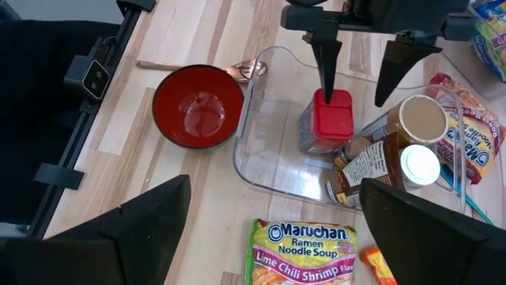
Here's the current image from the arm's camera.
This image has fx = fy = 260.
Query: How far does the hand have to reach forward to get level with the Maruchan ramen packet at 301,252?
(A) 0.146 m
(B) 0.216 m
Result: A
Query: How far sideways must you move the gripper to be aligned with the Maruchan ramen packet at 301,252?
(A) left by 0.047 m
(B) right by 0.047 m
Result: B
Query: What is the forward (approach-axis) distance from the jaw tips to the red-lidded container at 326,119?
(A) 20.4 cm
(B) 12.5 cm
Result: A
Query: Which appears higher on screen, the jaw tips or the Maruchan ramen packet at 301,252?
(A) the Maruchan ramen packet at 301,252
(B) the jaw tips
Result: B
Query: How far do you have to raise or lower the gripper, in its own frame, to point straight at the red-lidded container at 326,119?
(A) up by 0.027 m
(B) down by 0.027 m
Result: B
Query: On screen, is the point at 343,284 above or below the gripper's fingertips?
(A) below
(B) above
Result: A
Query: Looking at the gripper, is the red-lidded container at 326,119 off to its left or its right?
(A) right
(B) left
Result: A
